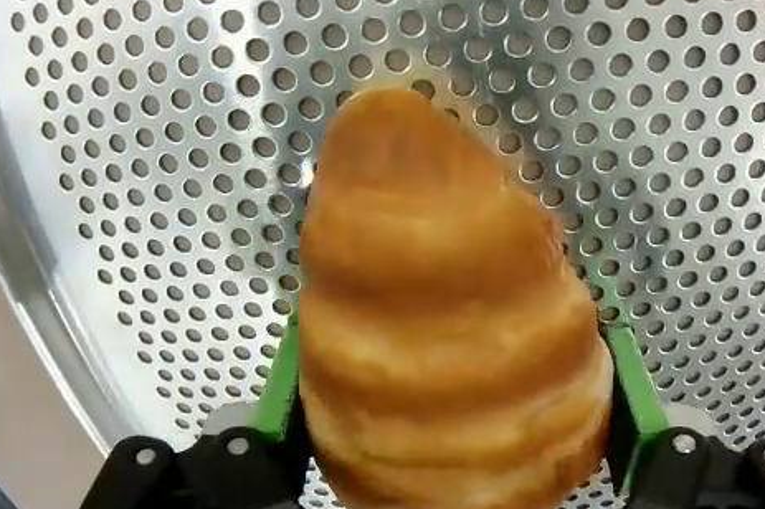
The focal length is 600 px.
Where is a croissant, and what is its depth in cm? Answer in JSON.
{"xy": [455, 361], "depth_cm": 9.3}
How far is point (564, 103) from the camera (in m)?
0.12
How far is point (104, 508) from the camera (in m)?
0.07
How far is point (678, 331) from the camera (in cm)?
14.7
